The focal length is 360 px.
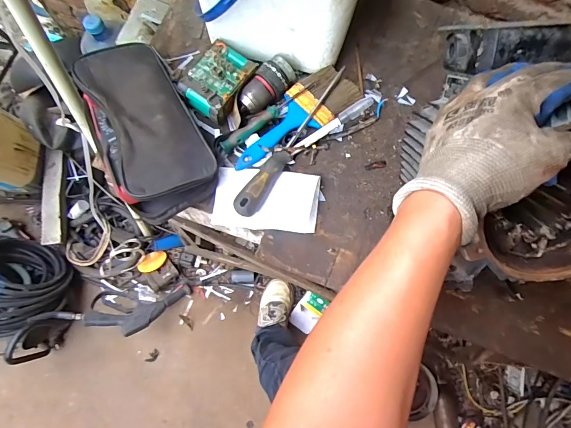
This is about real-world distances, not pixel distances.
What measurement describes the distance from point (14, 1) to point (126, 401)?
1029mm

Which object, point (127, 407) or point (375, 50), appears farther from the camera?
point (127, 407)

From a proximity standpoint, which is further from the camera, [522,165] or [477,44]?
[477,44]

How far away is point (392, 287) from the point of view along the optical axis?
9.03 inches

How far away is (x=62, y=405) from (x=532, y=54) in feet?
4.428

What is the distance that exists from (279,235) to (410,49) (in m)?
0.327

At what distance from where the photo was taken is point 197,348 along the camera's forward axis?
3.790 ft

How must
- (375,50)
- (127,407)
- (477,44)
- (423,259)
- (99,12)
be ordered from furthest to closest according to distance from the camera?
(127,407)
(99,12)
(375,50)
(477,44)
(423,259)

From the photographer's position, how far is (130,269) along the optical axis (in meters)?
1.149

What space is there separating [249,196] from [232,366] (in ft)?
2.885

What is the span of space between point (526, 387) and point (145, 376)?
112.0 cm

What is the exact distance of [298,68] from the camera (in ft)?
1.609

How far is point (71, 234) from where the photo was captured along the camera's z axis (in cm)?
108.8

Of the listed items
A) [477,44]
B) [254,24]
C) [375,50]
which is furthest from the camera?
[375,50]

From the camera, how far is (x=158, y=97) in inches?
16.82

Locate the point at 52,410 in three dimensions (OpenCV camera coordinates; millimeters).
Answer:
(-677, 571, 1056)

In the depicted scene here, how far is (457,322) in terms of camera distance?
0.435 meters

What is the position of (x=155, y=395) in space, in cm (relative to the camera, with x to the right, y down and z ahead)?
(-39.3, 54.5, 109.3)

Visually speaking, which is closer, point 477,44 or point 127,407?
point 477,44

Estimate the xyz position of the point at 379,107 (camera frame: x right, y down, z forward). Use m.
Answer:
(0.128, -0.145, 0.496)

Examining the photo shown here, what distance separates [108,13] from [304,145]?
2.667ft

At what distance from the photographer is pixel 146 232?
1.129 meters

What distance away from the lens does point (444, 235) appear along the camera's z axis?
0.236 meters
